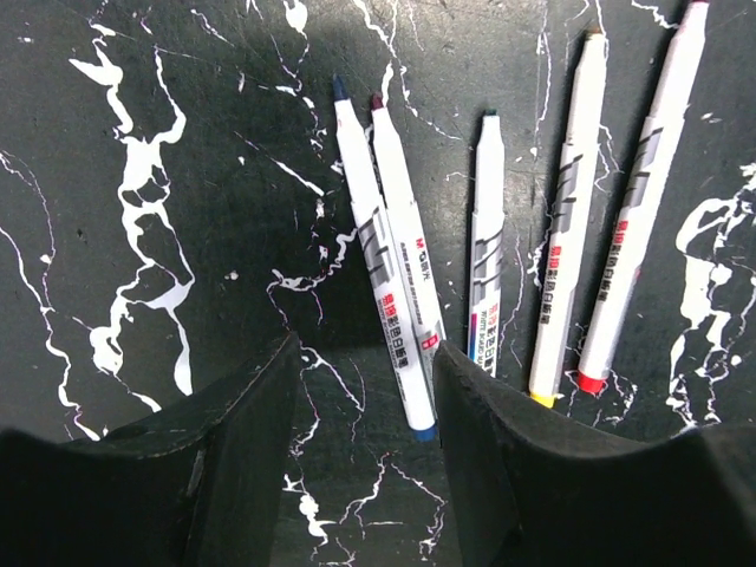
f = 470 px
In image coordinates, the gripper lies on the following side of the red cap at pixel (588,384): left.
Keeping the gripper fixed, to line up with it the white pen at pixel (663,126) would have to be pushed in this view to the left.
